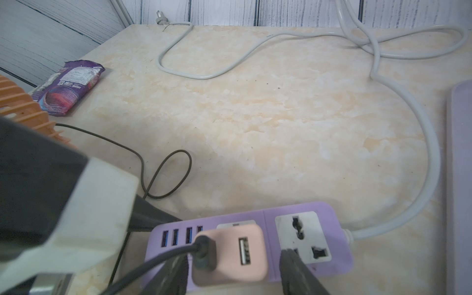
Which sits closer to the frame's right border: the beige-pink plug @ (x=241, y=255) or the lavender power strip @ (x=338, y=265)? -> the lavender power strip
From the wrist camera's view, which side of the lavender power strip @ (x=338, y=265) faces toward the gripper: left or right? -> left
